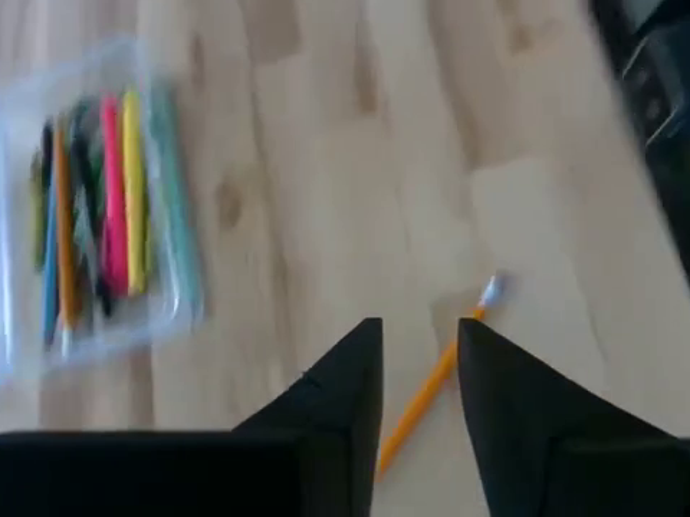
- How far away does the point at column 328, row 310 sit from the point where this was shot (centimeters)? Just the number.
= 27.9
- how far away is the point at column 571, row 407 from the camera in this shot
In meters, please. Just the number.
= 0.062
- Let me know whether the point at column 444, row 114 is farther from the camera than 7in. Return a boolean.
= true
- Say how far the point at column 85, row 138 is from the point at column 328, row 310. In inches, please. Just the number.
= 9.1
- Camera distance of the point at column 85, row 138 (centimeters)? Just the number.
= 35.9
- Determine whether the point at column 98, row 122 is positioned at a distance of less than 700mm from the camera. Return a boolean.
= true
